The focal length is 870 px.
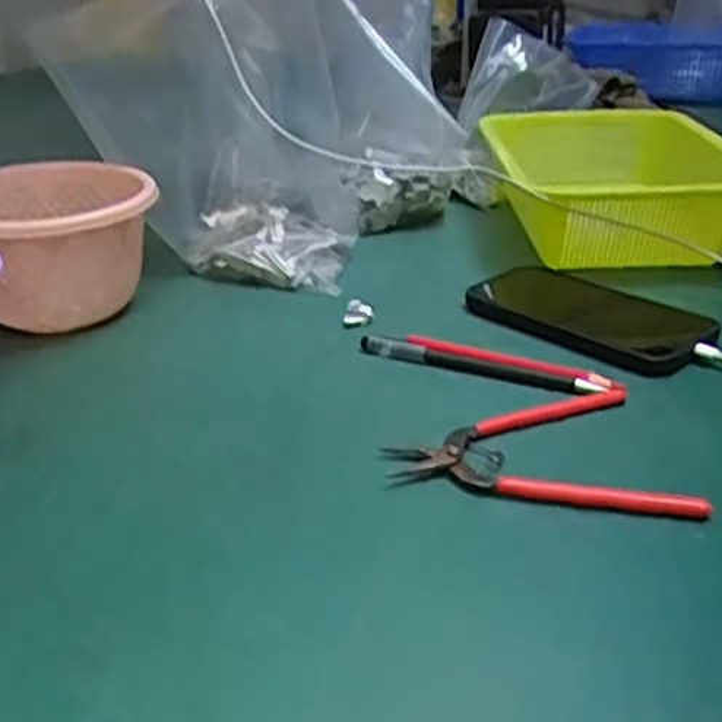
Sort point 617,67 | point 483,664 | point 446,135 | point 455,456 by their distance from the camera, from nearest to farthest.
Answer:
point 483,664 < point 455,456 < point 446,135 < point 617,67

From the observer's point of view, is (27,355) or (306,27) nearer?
(27,355)

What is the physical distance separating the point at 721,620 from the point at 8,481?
1.129ft

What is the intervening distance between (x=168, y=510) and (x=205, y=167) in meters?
0.39

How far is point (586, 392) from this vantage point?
51.7 cm

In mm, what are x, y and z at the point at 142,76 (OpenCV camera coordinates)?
(-167, -217, 670)

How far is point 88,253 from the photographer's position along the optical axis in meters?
0.56

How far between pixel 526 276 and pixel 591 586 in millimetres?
355

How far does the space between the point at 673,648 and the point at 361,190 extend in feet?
1.63

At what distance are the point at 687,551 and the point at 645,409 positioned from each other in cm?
11.7

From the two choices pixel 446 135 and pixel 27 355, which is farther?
pixel 446 135

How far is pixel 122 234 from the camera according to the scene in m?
0.58

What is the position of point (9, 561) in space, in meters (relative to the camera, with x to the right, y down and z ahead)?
(-0.156, 0.089, 0.384)

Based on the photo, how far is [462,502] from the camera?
16.71 inches

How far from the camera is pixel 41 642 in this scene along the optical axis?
339 millimetres

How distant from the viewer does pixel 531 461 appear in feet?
1.49

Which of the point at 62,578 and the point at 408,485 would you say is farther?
the point at 408,485

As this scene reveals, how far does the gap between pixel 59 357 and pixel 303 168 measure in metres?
0.29

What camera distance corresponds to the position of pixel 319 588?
37.4cm

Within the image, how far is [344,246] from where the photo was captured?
712 mm

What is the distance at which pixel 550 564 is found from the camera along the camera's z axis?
0.40 meters

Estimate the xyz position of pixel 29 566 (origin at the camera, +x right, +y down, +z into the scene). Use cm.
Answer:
(-14.6, 9.0, 38.2)

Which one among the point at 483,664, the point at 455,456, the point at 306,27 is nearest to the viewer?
the point at 483,664
